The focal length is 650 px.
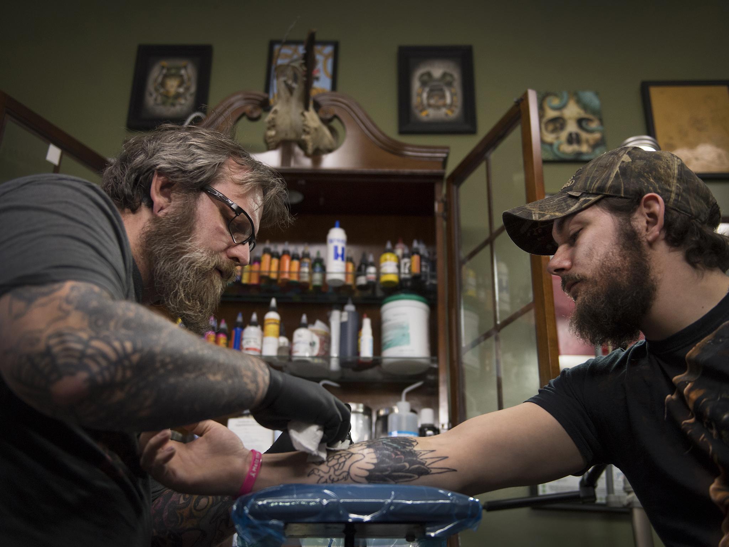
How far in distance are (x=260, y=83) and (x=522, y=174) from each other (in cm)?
165

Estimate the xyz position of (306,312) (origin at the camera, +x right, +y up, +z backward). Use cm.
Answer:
(-24, -16, -268)

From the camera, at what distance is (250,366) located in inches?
34.0

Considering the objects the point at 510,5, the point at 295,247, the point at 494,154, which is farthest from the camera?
the point at 510,5

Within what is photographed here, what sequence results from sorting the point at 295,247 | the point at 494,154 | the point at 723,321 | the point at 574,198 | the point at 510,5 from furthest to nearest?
the point at 510,5
the point at 295,247
the point at 494,154
the point at 574,198
the point at 723,321

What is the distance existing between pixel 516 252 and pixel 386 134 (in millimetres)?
911

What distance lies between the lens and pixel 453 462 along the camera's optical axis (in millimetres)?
1182

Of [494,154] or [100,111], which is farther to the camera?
[100,111]

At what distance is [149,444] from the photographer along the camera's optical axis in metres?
0.98

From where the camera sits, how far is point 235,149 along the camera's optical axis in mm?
1492

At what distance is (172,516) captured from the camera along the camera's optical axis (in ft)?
3.99

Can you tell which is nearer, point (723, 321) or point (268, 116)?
point (723, 321)

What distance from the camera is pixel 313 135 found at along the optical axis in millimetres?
2588

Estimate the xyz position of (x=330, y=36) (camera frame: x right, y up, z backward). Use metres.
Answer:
(-0.17, 1.21, -3.33)

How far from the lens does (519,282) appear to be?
206cm

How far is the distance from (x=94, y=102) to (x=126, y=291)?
258 cm

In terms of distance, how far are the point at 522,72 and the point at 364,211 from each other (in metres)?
1.15

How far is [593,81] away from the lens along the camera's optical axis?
3225 millimetres

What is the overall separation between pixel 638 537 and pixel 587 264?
3.88 feet

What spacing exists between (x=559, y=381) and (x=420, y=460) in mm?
341

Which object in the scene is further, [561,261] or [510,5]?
[510,5]

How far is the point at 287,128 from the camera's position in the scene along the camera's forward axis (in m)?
2.60

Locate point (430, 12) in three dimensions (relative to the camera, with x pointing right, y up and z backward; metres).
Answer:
(0.35, 1.37, -3.43)
